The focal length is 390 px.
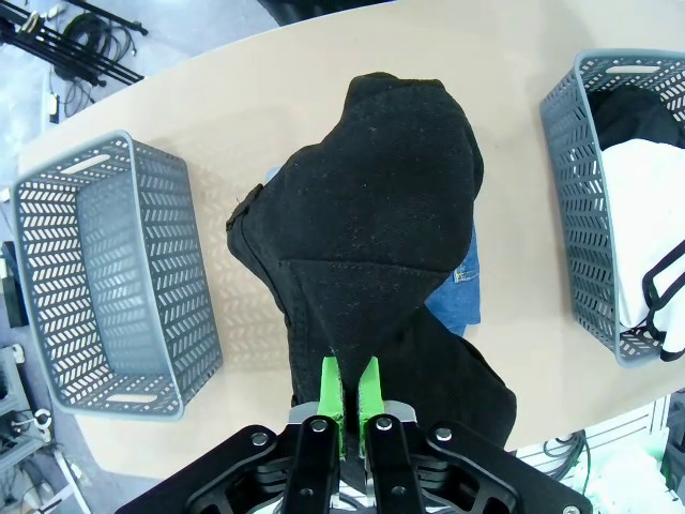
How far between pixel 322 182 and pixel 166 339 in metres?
0.288

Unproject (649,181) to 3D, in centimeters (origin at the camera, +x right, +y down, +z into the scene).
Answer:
(28.2, -7.1, 26.8)

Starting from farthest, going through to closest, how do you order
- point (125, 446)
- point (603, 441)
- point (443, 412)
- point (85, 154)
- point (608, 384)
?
point (603, 441), point (125, 446), point (608, 384), point (85, 154), point (443, 412)

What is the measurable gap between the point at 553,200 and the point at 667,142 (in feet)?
0.529

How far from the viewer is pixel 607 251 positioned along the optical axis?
30.0cm

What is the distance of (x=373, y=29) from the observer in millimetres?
405

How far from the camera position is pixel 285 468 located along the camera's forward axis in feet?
0.329

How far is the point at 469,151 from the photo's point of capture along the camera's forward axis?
0.135m

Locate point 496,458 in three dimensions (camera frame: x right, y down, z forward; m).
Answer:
(0.040, 0.052, 0.086)

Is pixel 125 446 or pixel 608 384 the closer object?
pixel 608 384

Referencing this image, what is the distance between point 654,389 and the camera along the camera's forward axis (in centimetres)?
40.7

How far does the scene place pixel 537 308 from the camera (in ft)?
1.376

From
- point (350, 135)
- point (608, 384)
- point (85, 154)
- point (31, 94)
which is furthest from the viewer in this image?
point (31, 94)

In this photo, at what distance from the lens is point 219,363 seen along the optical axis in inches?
18.42

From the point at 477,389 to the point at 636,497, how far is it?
62.2 centimetres

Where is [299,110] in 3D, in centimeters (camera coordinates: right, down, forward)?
(-4.9, -17.3, 42.8)

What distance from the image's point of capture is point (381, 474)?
0.085 m

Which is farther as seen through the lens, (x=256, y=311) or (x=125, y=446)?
(x=125, y=446)

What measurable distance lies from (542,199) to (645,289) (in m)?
0.163

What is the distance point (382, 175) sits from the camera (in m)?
0.136

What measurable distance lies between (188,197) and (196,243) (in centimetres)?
5.8

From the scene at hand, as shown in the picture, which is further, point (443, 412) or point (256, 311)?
point (256, 311)

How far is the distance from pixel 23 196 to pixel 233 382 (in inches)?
14.87
